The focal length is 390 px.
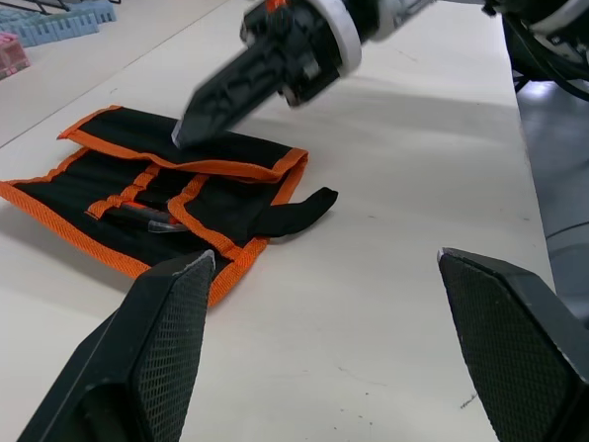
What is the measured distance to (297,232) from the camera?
0.223 meters

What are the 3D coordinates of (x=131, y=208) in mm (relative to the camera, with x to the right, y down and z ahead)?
(-93, -7, 221)

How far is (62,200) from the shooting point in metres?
0.221

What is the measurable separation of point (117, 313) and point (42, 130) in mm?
293

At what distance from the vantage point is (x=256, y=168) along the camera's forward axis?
240 mm

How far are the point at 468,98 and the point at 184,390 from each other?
1.126ft

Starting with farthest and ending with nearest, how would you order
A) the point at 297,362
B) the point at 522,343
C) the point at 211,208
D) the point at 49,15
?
the point at 49,15 > the point at 211,208 > the point at 297,362 > the point at 522,343

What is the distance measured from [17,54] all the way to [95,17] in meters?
0.140

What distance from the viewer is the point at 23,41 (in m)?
0.430

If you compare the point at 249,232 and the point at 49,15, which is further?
the point at 49,15

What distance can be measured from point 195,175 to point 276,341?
12.3cm

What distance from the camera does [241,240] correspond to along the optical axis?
21.4 cm

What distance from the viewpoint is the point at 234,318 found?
184 mm

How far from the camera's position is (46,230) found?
20.9 cm

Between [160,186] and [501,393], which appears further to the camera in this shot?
[160,186]

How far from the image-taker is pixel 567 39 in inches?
10.51

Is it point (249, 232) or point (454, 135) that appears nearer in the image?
point (249, 232)

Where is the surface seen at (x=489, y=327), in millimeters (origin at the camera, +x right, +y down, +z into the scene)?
(39, 21, 78)

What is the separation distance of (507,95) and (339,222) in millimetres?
228

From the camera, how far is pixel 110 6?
0.491m

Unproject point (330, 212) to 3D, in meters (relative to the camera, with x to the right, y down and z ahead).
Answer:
(0.021, -0.005, 0.235)

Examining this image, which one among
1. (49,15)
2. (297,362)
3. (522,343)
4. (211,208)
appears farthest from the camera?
(49,15)

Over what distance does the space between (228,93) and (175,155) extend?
0.204 ft
